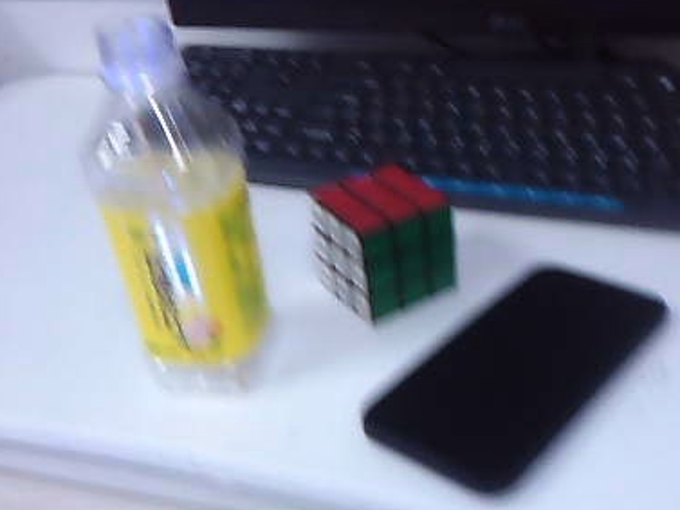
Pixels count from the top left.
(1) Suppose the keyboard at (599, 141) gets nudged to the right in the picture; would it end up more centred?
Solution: no
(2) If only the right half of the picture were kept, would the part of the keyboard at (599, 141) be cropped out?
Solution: no
